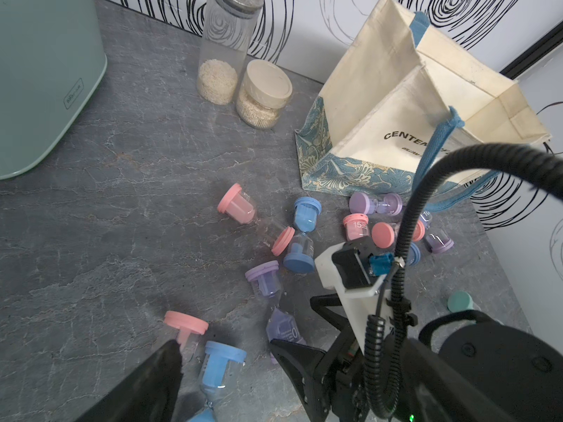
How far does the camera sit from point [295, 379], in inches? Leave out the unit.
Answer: 9.0
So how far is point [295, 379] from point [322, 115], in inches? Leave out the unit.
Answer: 13.7
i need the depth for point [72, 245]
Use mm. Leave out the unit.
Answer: 251
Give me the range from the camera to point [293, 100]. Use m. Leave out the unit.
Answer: 0.507
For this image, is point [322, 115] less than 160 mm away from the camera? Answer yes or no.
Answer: No
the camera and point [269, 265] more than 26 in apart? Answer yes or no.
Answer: No
